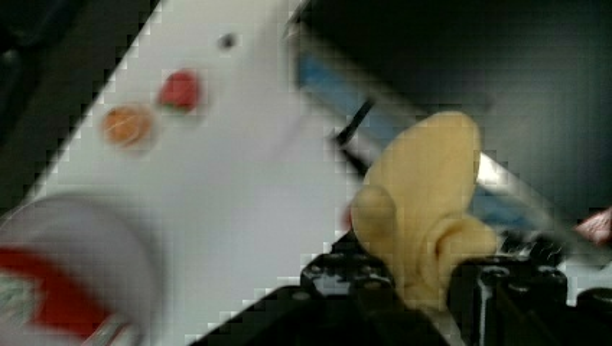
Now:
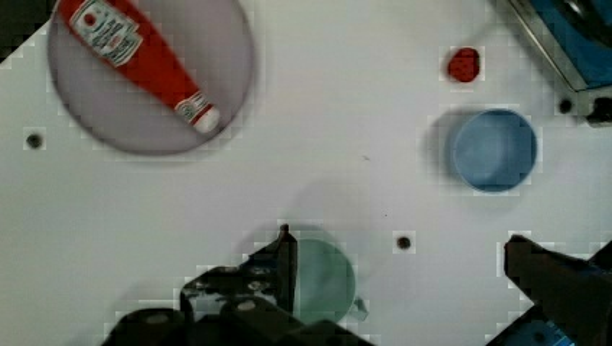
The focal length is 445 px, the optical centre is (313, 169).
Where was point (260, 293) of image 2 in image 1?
on the gripper
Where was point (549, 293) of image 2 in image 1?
on the gripper
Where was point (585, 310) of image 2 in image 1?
on the gripper
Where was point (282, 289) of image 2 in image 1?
on the gripper
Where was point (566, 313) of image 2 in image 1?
on the gripper
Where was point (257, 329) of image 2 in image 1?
on the gripper
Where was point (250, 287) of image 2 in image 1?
on the gripper
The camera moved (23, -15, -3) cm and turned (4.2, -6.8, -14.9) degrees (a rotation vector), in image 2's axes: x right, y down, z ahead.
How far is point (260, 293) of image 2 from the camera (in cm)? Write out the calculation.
Same point in image 1: it moves with the camera, so can't triangulate
Depth ≈ 11.3 cm
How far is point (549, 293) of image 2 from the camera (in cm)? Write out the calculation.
Same point in image 1: it moves with the camera, so can't triangulate
Depth ≈ 14.5 cm
